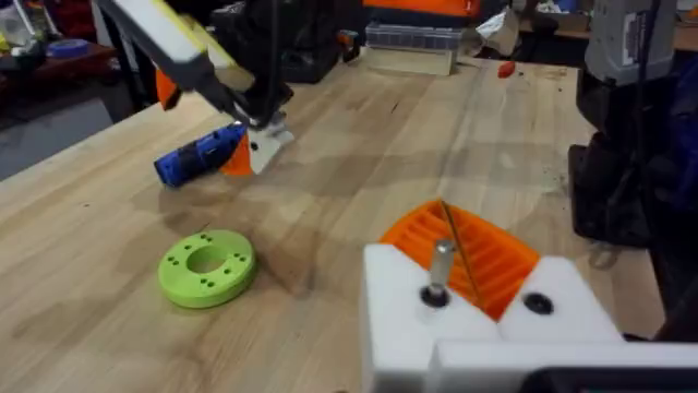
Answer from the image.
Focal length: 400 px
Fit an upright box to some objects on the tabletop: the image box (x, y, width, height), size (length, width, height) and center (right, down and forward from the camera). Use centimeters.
green plastic ring: [158, 230, 97, 78]; [8.3, 8.2, 2.1]; [-13.3, 7.1, 37.5] cm

